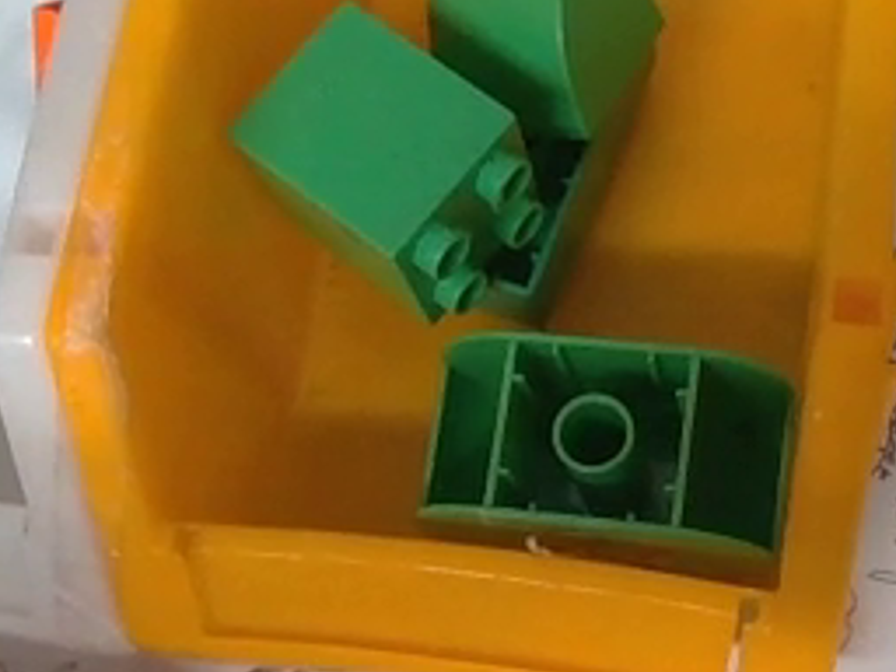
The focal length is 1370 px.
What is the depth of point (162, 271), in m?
0.212
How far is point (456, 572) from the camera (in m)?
0.218
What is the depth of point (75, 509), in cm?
21.6
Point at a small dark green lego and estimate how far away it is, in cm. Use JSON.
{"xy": [540, 5], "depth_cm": 23.4}
